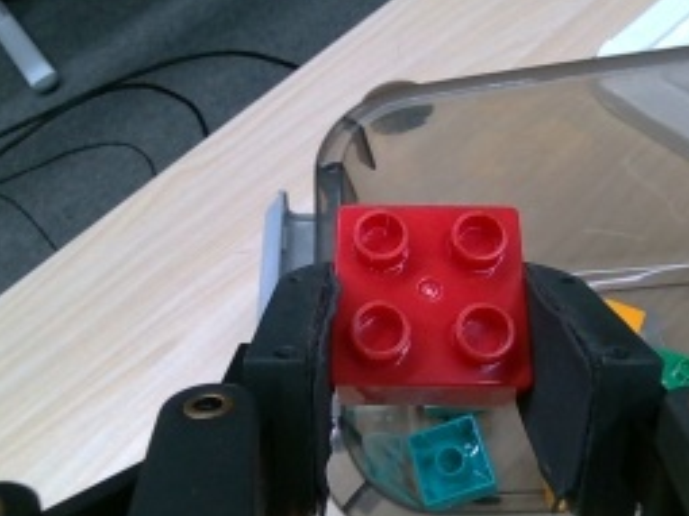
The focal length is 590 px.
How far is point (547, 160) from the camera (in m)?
0.25
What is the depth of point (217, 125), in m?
1.31
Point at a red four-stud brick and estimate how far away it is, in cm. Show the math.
Pixel: (428, 295)
Edges: (430, 206), (430, 401)
Span in the image = 401 - 206 = 195 px
Physical span: about 3.6 cm
Distance from the camera = focal length * physical span / span in the image = 590 * 3.6 / 195 = 10.9 cm
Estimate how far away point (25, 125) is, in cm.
140.6
